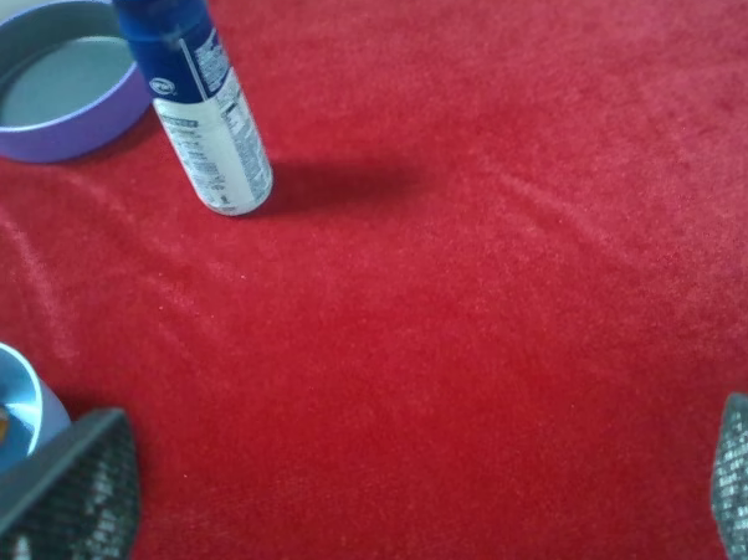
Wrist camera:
The separation between the fingertips and the blue-capped bottle at pixel (193,90) measures 33.2 centimetres.
The left/right displacement of the bowl at pixel (21,397) relative to the tool tip is 21.1 centimetres left.
In the pointing direction, the distance still to close between the jaws and the bowl at pixel (21,397) is 26.3 centimetres.
